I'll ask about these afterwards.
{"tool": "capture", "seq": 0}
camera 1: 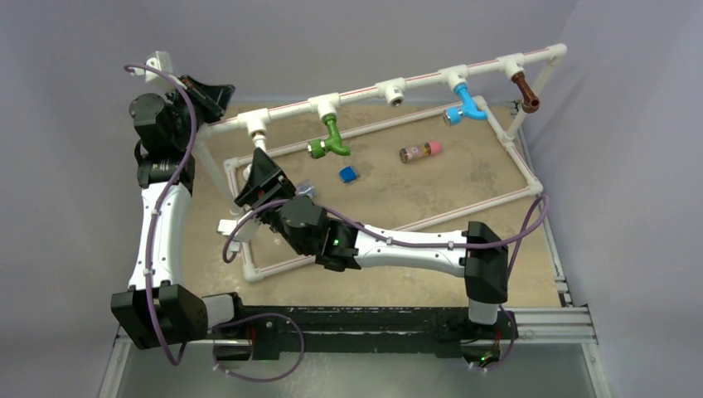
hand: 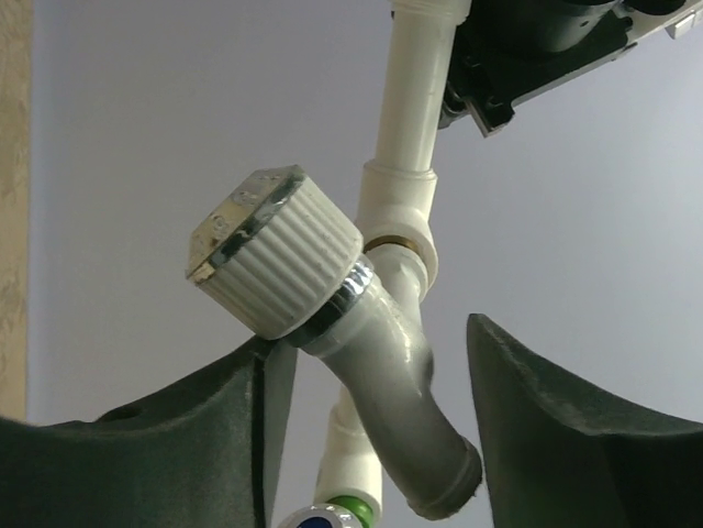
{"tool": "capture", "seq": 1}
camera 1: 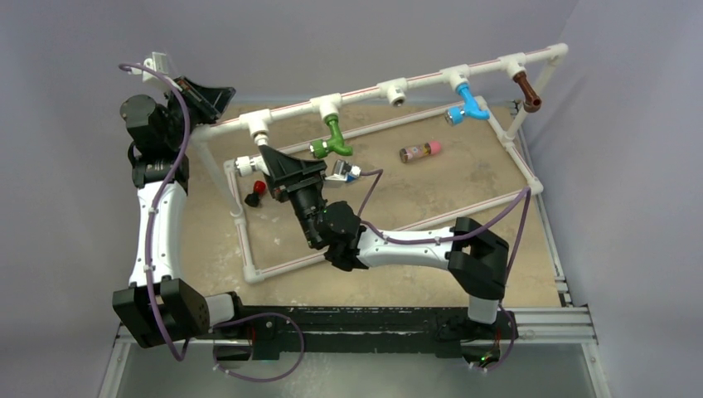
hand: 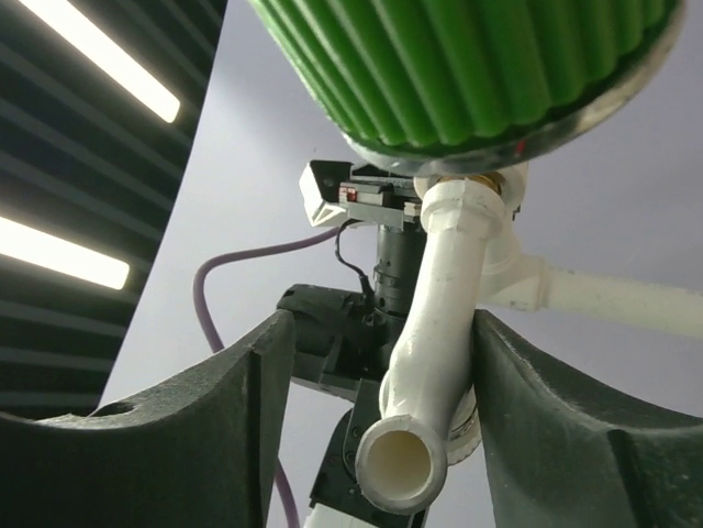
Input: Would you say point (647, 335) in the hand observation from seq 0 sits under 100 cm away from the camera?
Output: Yes
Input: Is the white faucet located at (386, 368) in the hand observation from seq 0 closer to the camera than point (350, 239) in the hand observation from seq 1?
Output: Yes
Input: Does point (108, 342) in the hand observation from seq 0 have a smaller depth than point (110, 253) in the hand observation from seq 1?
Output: Yes
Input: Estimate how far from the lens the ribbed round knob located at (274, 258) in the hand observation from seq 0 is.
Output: 10.6 cm
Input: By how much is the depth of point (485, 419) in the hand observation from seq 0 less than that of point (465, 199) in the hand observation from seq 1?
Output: 3.9 cm
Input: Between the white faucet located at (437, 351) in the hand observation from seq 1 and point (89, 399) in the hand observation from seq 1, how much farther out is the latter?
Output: 216.9 cm
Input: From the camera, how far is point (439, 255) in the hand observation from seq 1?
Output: 14.6 cm
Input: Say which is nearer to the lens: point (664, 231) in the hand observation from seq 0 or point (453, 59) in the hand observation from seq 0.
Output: Point (453, 59) in the hand observation from seq 0
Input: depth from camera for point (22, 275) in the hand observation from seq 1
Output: 196.5 cm
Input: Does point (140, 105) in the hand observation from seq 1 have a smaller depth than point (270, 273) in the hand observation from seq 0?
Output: No
